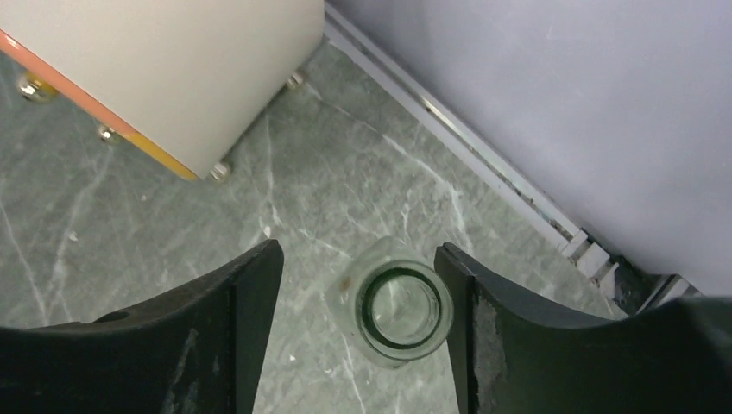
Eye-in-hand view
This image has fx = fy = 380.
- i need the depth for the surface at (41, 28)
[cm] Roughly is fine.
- 17 centimetres
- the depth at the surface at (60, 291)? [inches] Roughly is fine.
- 14 inches
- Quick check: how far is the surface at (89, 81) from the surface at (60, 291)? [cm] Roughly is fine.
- 28 centimetres
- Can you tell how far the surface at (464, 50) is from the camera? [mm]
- 360 millimetres
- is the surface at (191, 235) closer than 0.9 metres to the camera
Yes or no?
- yes
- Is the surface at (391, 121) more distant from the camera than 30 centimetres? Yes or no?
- yes
